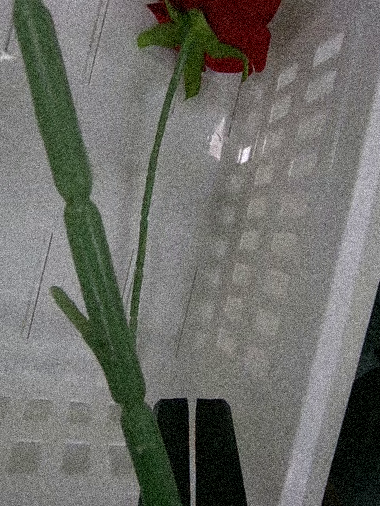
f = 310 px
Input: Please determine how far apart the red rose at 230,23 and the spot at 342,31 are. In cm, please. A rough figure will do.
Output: 7 cm
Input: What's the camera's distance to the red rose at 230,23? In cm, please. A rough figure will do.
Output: 19 cm
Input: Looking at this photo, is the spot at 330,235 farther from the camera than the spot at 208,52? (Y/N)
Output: N
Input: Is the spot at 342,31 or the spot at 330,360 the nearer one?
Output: the spot at 330,360
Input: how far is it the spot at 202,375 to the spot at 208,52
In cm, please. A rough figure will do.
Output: 23 cm
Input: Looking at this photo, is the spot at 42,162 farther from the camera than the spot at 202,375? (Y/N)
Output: N
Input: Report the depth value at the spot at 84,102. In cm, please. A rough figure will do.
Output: 21 cm
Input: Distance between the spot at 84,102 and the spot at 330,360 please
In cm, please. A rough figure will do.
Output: 22 cm
